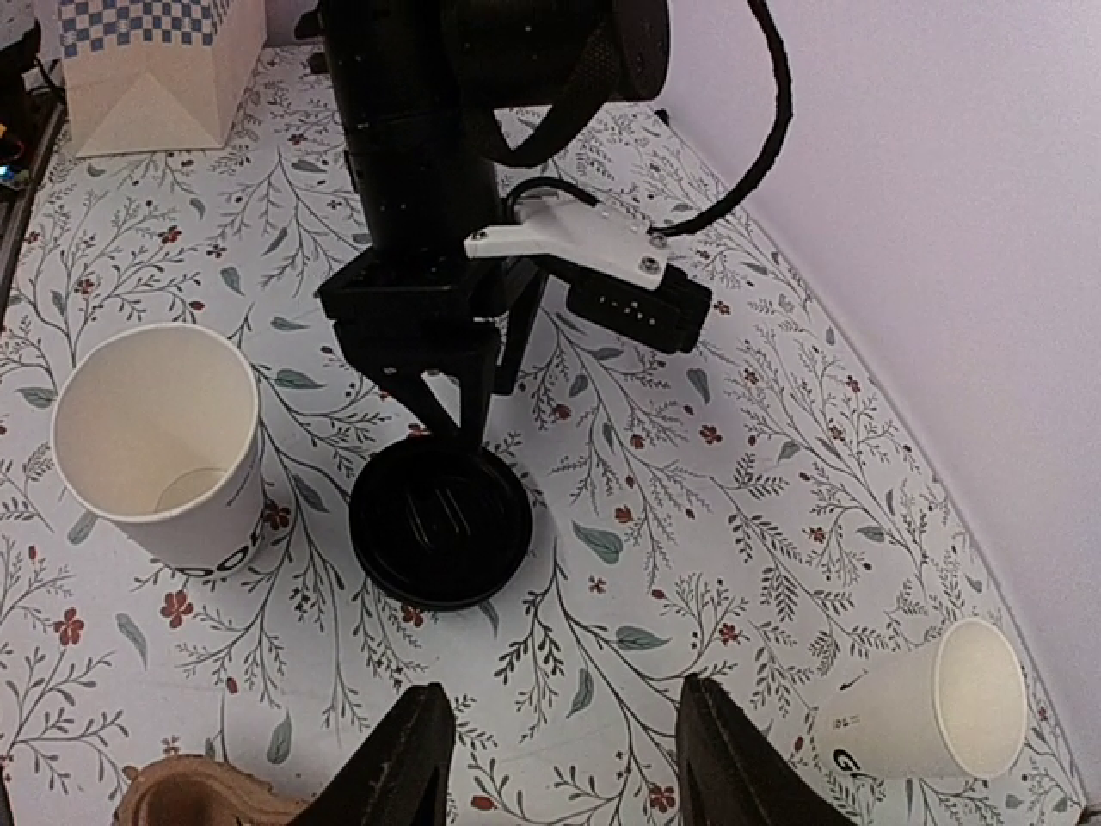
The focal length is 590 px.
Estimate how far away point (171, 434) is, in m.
0.245
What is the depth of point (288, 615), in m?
0.257
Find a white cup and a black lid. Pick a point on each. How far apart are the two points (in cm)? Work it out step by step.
White cup: at (938, 713), depth ≈ 20.6 cm
Black lid: at (437, 508), depth ≈ 29.3 cm
Difference across the image ≈ 25.4 cm
Depth difference = 29.3 - 20.6 = 8.7 cm
Distance = √(difference across the image² + depth difference²) = √(25.4² + 8.7²) = 26.8 cm
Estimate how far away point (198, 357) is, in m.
0.214
